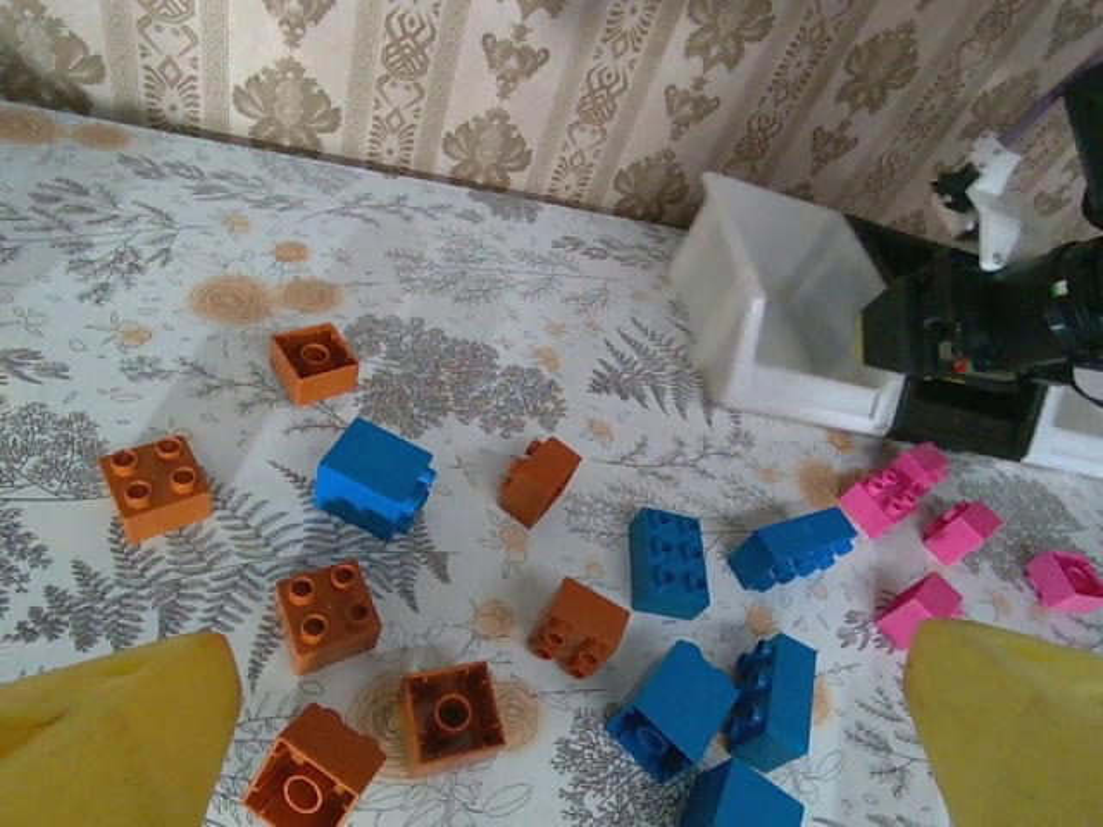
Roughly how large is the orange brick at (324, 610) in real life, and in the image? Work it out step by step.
Real size: about 3.4 cm
Edges: (312, 572), (341, 659)
Size in the image = sqrt((341 - 312)^2 + (659 - 572)^2) = 92 px
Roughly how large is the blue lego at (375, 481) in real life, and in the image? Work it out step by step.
Real size: about 4.4 cm
Edges: (327, 457), (421, 504)
Size in the image = sqrt((421 - 327)^2 + (504 - 457)^2) = 105 px
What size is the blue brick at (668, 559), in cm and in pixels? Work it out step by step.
Real size: about 5.0 cm
Edges: (667, 511), (670, 616)
Size in the image = sqrt((670 - 667)^2 + (616 - 511)^2) = 105 px
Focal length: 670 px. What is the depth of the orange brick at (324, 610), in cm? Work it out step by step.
Depth = focal length * real size / size in the image = 670 * 3.4 / 92 = 24.8 cm
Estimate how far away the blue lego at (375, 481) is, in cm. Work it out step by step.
Depth = focal length * real size / size in the image = 670 * 4.4 / 105 = 28.1 cm
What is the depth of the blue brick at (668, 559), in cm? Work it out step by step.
Depth = focal length * real size / size in the image = 670 * 5.0 / 105 = 31.9 cm
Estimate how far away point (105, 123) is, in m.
0.42
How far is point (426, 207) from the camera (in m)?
0.47
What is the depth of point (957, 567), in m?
0.41
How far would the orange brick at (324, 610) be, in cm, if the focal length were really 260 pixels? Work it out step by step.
Depth = focal length * real size / size in the image = 260 * 3.4 / 92 = 9.6 cm
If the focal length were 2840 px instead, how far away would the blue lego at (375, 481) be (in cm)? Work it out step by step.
Depth = focal length * real size / size in the image = 2840 * 4.4 / 105 = 119.0 cm
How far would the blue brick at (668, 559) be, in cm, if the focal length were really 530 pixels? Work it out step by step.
Depth = focal length * real size / size in the image = 530 * 5.0 / 105 = 25.2 cm
